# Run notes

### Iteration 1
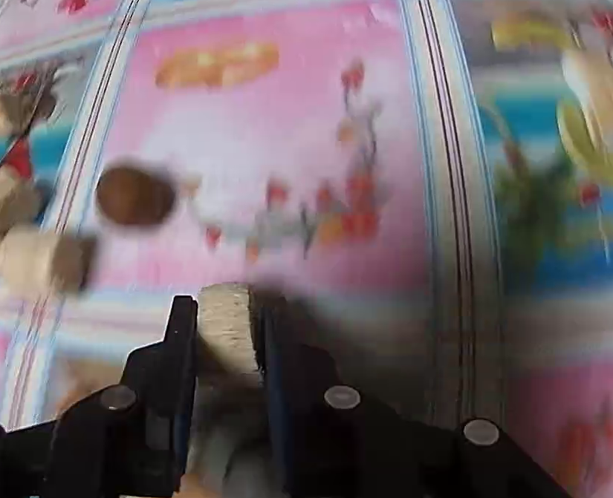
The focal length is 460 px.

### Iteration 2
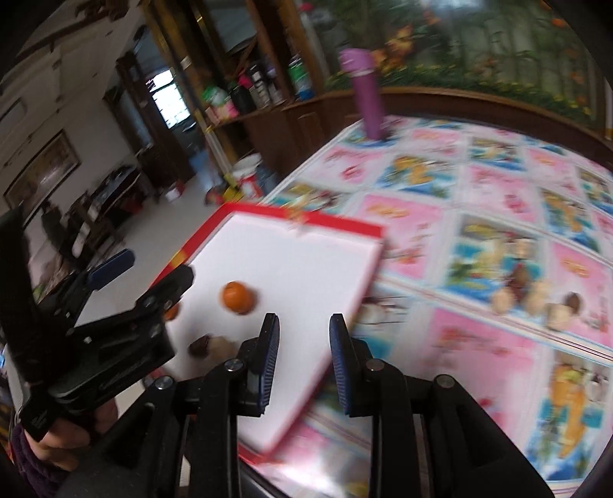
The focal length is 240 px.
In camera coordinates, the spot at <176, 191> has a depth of 2.831 m.
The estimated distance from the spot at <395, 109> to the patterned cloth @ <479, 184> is 1.033 m.
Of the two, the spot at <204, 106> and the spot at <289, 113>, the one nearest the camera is the spot at <289, 113>.

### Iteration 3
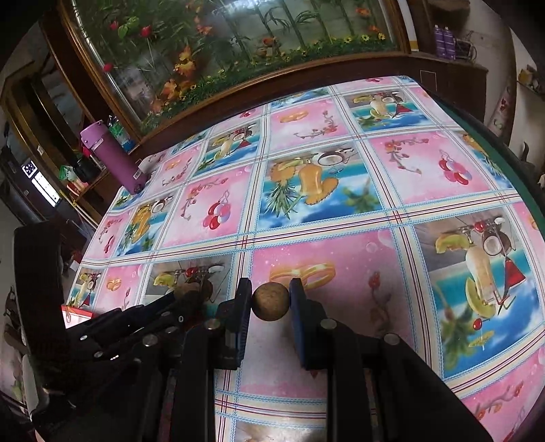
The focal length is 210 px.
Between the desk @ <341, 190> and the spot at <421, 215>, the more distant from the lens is the desk @ <341, 190>.
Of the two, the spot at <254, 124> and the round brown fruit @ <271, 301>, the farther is the spot at <254, 124>.
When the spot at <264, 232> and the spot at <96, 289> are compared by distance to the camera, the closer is the spot at <264, 232>.
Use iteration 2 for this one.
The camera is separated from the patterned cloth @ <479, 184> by 0.279 m.
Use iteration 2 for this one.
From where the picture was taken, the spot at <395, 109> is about 1.015 m away.
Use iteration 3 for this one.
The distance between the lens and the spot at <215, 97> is 0.954 m.
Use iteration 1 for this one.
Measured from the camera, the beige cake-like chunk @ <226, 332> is 0.106 m away.
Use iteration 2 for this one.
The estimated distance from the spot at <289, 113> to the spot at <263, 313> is 1.397 m.
